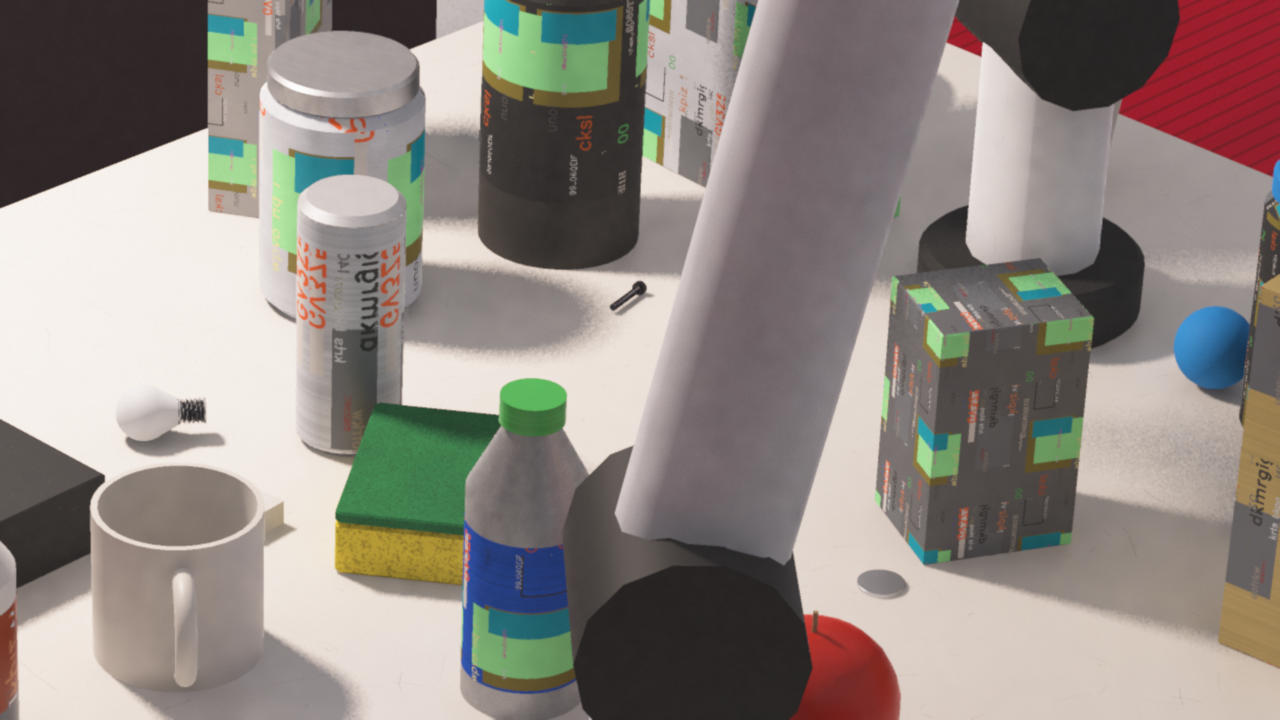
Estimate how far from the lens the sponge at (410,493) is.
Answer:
7.2 ft
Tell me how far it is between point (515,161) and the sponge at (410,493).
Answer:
1.0 ft
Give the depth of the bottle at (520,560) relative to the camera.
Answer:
6.8 ft
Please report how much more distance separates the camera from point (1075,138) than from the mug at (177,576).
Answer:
1.1 ft
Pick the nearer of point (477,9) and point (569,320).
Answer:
Point (569,320)
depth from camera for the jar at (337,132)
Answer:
7.7 ft
